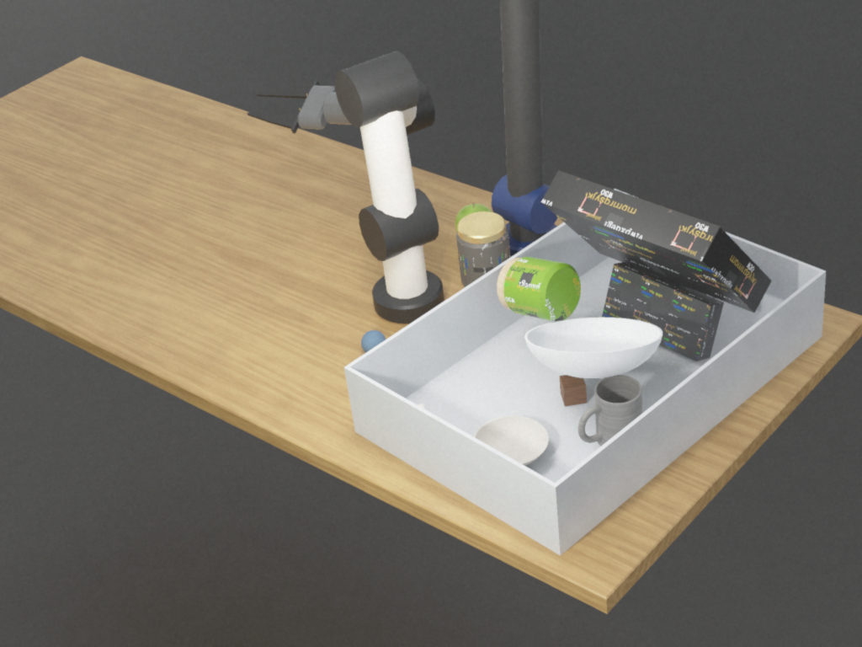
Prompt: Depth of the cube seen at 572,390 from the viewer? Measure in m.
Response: Estimated at 2.18 m.

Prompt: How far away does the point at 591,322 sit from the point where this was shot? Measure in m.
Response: That's 2.21 m.

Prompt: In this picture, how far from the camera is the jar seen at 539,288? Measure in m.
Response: Approximately 2.18 m.

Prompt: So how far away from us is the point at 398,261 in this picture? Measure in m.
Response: About 2.36 m from the camera.

